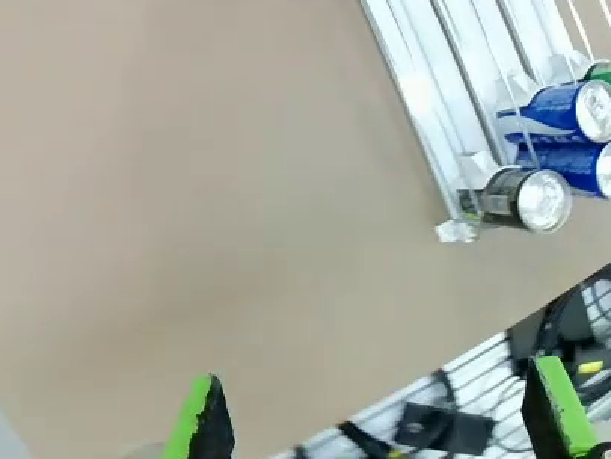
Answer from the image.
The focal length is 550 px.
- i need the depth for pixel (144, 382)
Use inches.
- 19 in
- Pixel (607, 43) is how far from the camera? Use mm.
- 547 mm
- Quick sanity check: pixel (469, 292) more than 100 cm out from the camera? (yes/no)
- no
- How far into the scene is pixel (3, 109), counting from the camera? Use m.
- 0.44 m
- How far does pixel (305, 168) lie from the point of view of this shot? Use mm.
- 499 mm
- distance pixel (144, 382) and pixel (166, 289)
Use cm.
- 10 cm
